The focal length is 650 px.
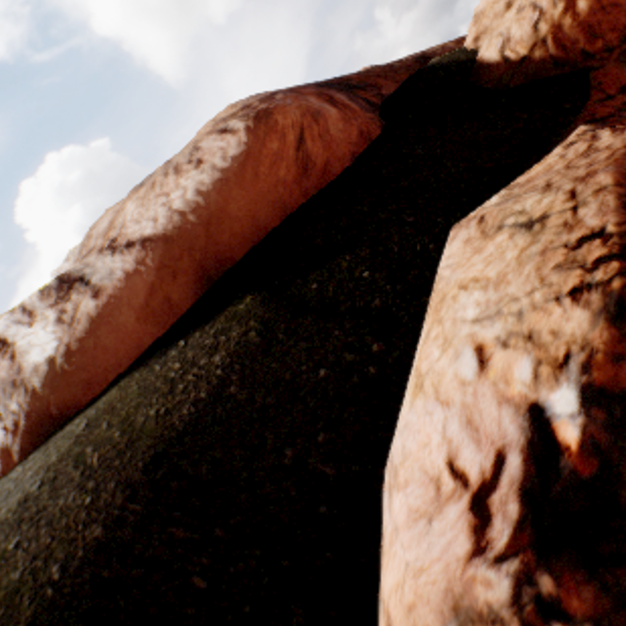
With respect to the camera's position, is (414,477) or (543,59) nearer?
(414,477)

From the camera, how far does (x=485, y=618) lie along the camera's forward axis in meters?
2.65

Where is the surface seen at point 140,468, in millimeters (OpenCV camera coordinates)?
(-1120, 980, 4894)

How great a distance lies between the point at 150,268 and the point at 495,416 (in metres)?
4.32

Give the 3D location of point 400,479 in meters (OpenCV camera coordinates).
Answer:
(0.46, 0.79, 3.43)

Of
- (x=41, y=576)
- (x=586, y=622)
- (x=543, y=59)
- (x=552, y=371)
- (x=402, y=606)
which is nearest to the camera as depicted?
(x=586, y=622)

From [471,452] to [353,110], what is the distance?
5.26 metres

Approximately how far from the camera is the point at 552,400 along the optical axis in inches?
109

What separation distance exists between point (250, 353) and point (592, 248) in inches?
114

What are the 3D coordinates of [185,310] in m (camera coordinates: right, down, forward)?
(-1.14, -0.08, 6.32)

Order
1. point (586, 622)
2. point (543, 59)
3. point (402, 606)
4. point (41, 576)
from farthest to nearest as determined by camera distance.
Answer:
point (543, 59), point (41, 576), point (402, 606), point (586, 622)

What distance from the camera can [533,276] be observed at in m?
3.23

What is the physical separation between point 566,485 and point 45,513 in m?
3.88

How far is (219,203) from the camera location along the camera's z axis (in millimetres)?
6544

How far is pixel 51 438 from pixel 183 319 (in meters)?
1.38

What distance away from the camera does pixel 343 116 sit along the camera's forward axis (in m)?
7.07

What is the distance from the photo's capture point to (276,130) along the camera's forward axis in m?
6.73

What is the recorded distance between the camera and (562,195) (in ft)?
11.7

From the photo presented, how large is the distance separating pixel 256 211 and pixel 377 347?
8.12 ft

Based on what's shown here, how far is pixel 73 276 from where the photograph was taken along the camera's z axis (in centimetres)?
758

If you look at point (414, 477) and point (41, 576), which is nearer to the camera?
point (414, 477)

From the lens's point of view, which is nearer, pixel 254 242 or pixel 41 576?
pixel 41 576

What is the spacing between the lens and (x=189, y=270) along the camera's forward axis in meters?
6.39
